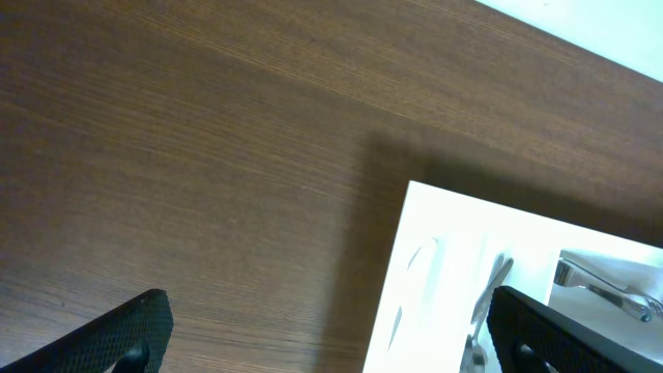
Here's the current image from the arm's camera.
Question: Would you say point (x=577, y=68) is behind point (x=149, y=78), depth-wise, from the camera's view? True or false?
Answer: true

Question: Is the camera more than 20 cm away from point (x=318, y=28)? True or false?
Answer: true

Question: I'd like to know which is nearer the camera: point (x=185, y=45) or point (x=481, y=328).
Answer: point (x=185, y=45)

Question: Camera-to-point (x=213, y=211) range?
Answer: 32 cm

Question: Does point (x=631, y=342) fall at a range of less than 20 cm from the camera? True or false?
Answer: false

